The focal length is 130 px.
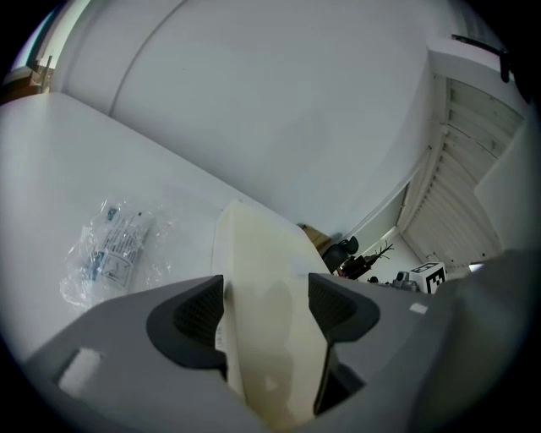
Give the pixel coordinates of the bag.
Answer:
(115, 249)

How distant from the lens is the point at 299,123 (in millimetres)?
398

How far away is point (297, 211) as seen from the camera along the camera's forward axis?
0.702 m

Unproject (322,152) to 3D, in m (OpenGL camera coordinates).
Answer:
(0.234, 0.280, -0.513)

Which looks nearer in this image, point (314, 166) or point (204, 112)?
point (204, 112)

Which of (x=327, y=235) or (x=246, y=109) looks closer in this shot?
(x=246, y=109)

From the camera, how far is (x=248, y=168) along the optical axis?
0.452 m

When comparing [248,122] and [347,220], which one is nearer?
[248,122]

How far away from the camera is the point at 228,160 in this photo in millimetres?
405

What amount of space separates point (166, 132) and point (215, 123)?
6.02 inches

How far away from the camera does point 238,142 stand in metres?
0.379

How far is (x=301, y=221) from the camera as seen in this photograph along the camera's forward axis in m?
0.771

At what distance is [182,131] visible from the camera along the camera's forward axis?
11.51 inches

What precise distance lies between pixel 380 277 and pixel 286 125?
16.430 ft

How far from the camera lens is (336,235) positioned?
3.818ft

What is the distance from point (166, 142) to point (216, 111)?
0.178 m

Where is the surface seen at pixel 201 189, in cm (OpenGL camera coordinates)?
(-16.0, 6.0, -27.6)

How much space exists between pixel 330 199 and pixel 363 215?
680mm
